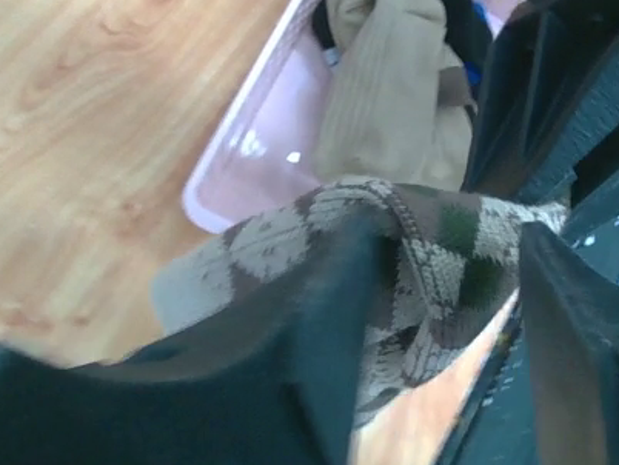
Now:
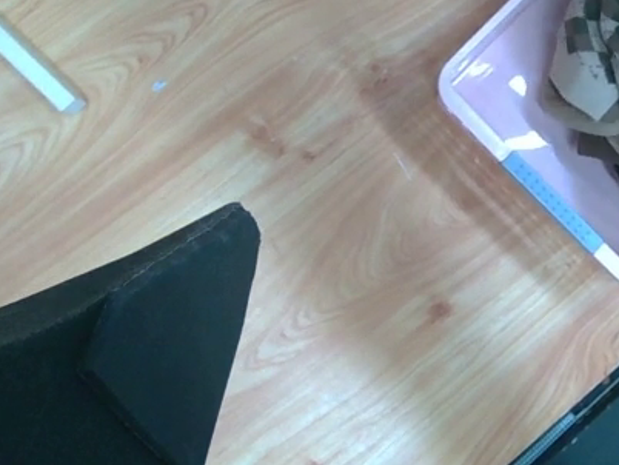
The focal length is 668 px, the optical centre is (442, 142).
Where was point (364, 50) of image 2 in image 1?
[109, 192]
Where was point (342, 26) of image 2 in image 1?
[78, 177]
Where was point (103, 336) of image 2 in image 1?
on the gripper
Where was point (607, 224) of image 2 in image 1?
hidden
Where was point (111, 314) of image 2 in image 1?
on the gripper
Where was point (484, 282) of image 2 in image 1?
hidden
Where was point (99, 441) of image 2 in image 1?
on the gripper
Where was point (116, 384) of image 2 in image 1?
on the gripper
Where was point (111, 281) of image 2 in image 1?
on the gripper
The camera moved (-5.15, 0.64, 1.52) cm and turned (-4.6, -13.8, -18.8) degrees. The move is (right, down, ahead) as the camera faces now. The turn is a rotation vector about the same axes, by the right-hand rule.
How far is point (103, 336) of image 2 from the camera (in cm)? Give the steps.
Same point in image 1: it moves with the camera, so can't triangulate
Depth ~ 8.5 cm
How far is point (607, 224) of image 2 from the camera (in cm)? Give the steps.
Same point in image 1: hidden, so can't triangulate
Depth ~ 48.8 cm
